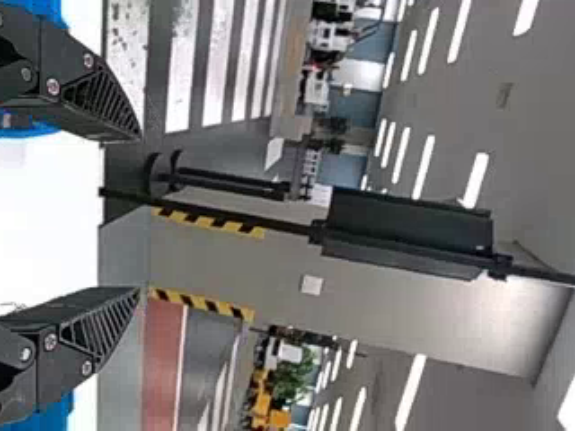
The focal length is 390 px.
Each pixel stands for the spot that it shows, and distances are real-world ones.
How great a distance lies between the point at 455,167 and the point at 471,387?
2.661 m

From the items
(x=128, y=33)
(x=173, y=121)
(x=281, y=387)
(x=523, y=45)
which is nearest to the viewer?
(x=128, y=33)

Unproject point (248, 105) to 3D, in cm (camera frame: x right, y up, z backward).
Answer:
(-48.1, 136.6, -477.5)

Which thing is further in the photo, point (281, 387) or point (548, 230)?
point (281, 387)

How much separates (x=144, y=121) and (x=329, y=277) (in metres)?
1.512

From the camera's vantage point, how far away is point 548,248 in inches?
107.32

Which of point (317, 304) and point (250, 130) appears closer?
point (317, 304)

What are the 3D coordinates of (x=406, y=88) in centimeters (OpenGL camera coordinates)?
(276.3, 294.9, -912.2)

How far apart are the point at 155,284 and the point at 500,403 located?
2690 millimetres

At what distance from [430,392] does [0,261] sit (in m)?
4.671

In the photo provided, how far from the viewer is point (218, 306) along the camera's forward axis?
2696 millimetres

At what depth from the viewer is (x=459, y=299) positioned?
8.172 ft

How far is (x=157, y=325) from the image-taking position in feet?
9.547

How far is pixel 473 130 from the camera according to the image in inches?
181.81

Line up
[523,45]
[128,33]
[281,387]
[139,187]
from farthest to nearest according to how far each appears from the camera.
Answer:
[281,387] → [523,45] → [139,187] → [128,33]

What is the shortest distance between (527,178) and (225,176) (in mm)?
2430

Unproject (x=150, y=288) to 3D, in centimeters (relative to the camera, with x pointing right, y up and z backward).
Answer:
(-98.1, -51.9, -272.8)

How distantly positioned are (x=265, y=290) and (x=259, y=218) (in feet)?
3.293

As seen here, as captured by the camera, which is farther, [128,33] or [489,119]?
[489,119]

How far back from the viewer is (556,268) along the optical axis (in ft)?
8.557

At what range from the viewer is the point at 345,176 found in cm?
1321.7

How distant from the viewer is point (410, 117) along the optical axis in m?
8.304

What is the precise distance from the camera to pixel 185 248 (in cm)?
261.5
